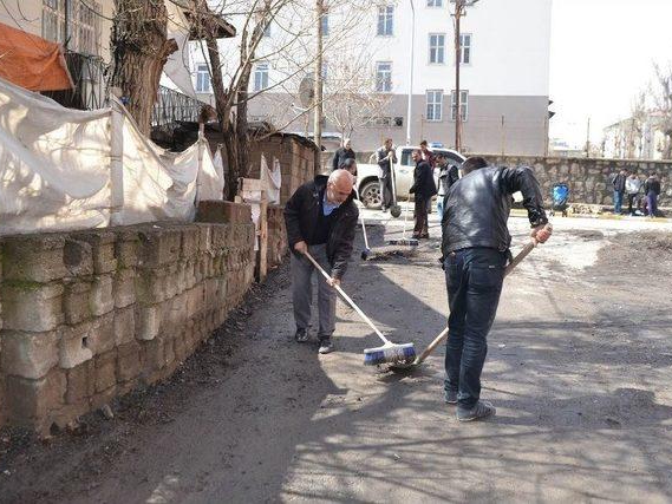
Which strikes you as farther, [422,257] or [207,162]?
[422,257]

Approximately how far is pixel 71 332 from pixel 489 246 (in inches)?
103

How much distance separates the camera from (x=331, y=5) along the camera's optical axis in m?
10.8

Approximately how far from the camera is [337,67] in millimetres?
20642

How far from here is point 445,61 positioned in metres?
35.6

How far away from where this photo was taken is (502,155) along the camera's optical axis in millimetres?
28607

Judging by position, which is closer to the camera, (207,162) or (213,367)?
(213,367)

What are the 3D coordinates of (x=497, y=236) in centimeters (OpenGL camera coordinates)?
(107, 10, -457)

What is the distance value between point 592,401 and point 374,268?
592cm

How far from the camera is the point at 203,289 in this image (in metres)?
6.32

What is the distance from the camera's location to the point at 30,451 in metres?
3.69

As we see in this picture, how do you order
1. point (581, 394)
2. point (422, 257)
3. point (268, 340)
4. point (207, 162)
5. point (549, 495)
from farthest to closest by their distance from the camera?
point (422, 257), point (207, 162), point (268, 340), point (581, 394), point (549, 495)

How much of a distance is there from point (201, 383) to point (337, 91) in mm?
10488

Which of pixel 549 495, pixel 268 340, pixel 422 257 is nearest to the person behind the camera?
pixel 549 495

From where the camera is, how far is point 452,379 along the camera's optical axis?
4.90 m

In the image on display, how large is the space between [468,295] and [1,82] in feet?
10.1

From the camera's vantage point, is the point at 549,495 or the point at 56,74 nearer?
the point at 549,495

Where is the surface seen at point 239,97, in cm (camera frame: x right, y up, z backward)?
(-146, 234, -1054)

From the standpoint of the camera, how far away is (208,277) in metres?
6.51

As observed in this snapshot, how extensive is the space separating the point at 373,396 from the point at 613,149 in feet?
264

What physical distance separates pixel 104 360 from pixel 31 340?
0.76 m

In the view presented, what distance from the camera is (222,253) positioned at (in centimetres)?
701

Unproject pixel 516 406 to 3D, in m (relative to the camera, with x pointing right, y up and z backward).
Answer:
(1.28, -1.09, -4.90)
